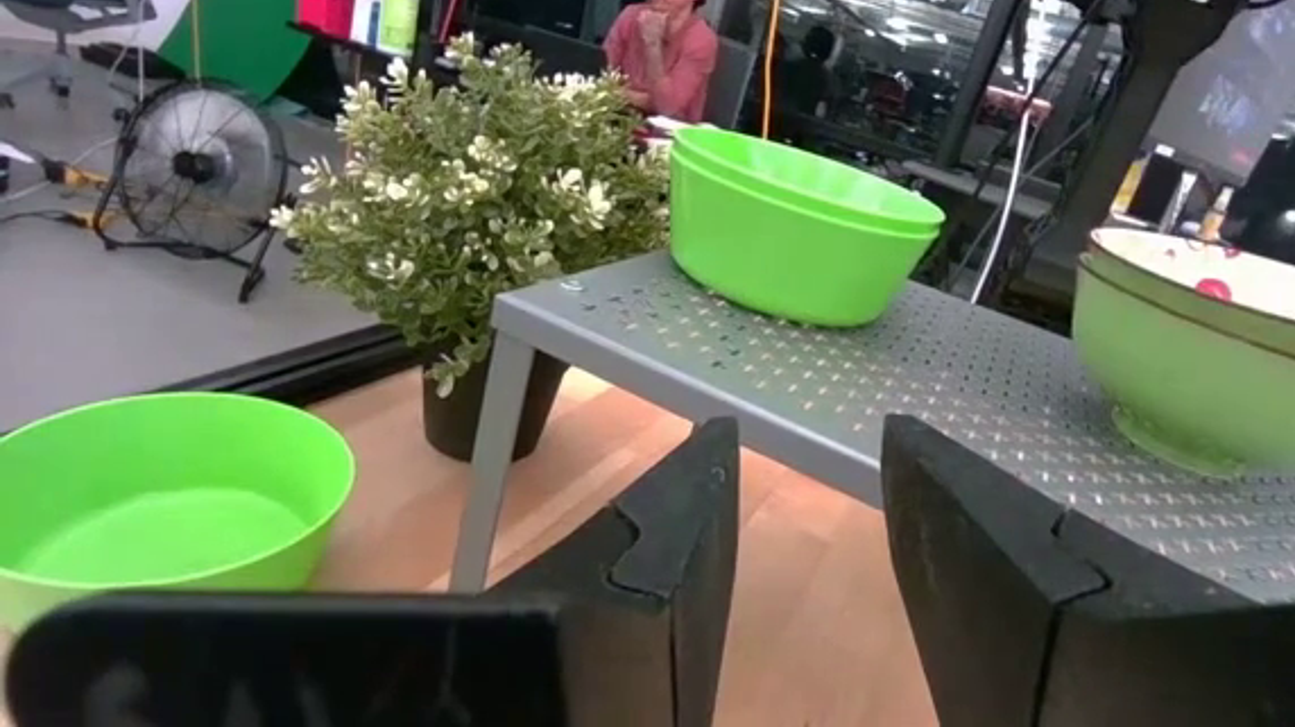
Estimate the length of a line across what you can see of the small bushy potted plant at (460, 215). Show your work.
Real size ≈ 15.0 cm
Edge pixels: (372, 311), (589, 77)
Apparent size = √((589 - 372)² + (311 - 77)²) = 319 px
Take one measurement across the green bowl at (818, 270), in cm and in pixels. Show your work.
Real size ≈ 9.4 cm
Edge pixels: (671, 217), (898, 289)
Apparent size = √((898 - 671)² + (289 - 217)²) = 238 px
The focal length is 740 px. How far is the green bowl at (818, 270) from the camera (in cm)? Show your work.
Depth = focal length · real size / apparent size = 740 · 9.4 / 238 = 29.2 cm
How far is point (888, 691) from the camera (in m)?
0.333
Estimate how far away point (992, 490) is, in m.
0.077
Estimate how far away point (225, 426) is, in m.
0.325
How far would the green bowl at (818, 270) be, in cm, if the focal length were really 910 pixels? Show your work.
Depth = focal length · real size / apparent size = 910 · 9.4 / 238 = 35.9 cm
